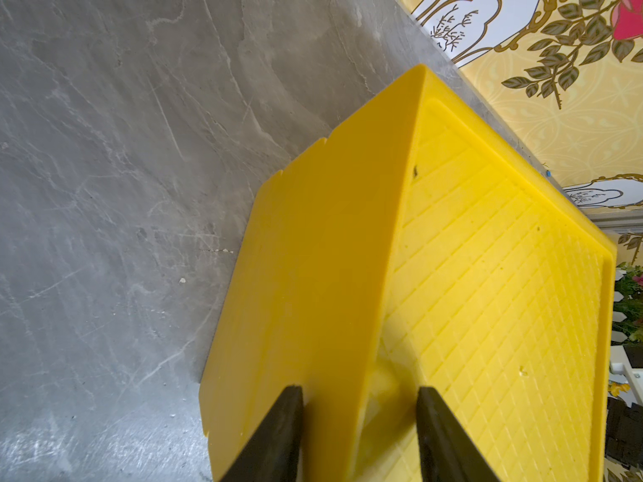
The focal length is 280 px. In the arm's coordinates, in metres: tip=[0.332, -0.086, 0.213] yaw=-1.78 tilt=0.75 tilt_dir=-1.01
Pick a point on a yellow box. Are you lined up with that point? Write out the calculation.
Yellow box: pixel (421, 268)
Going straight down, the gripper lands at: (354, 403)
Error right in the picture: about 0.020 m
Error up in the picture: about 0.043 m
Picture right, in the arm's axes = (cos(yaw), sin(yaw)) = (cos(-1.78), sin(-1.78)) = (-0.208, -0.978)
Picture up, in the arm's axes = (-sin(yaw), cos(yaw)) = (0.978, -0.208)
Move = error right * picture right + error up * picture up = 0.020 * (-0.208, -0.978) + 0.043 * (0.978, -0.208) = (0.038, -0.029) m
New position = tip + move = (0.332, -0.086) + (0.038, -0.029) = (0.370, -0.115) m
Distance to move = sqrt(0.038^2 + (-0.029)^2) = 0.048 m
Lined up (within 0.02 m)? 0.048 >= 0.02, so no
